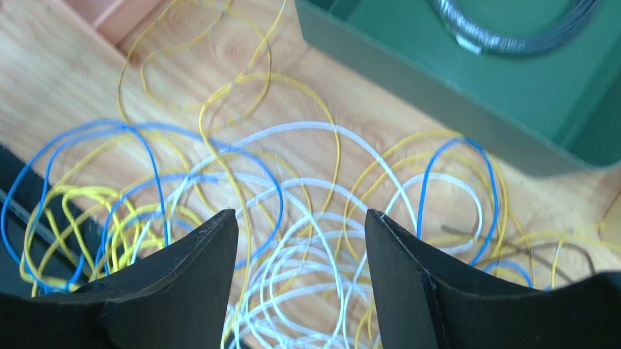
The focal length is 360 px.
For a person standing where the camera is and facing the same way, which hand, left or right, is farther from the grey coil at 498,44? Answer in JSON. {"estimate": "left"}
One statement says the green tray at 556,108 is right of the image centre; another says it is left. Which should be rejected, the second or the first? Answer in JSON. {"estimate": "the second"}
